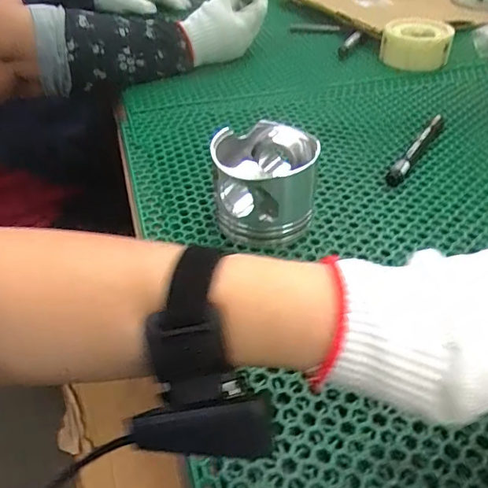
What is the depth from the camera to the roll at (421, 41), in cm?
70.0
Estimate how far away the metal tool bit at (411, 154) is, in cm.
52.5
